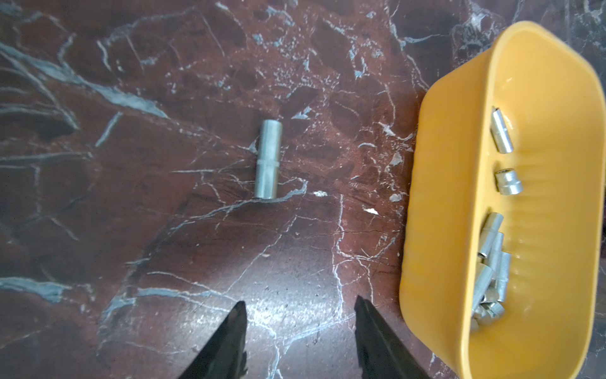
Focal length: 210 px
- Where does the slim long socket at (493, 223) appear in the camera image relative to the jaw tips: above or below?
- Above.
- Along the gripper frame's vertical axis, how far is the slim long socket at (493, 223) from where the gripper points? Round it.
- Down: 4 cm.
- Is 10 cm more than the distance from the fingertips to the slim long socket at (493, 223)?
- No.
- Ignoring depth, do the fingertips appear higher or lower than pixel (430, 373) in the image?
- Higher.
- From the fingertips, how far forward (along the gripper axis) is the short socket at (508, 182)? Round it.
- About 14 cm.
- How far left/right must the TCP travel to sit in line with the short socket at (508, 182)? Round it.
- Right: 22 cm.
